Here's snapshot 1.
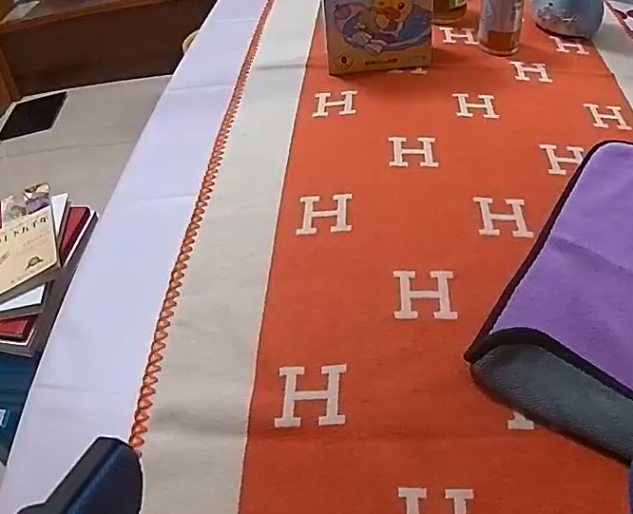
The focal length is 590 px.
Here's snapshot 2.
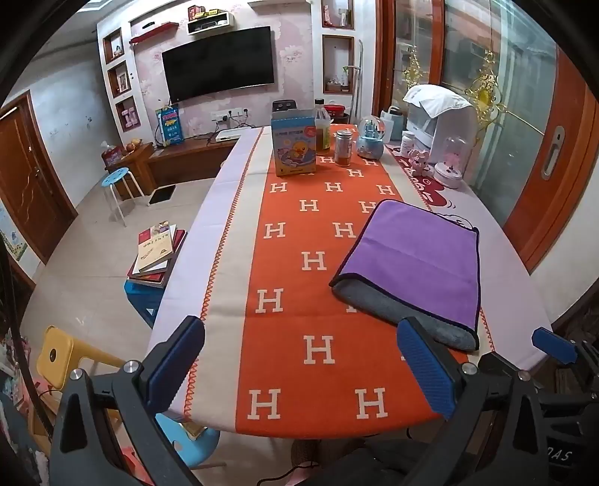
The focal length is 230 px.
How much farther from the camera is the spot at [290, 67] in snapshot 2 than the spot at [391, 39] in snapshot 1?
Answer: 103.9 cm
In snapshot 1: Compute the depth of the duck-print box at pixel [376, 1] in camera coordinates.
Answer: about 59.7 cm
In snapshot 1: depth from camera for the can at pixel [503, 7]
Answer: about 62.9 cm
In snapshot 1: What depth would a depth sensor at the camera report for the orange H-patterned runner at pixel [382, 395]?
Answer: about 37.6 cm
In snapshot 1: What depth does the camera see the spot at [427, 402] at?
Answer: about 36.9 cm
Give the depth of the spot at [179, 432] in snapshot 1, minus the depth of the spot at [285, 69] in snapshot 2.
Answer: -131.5 cm
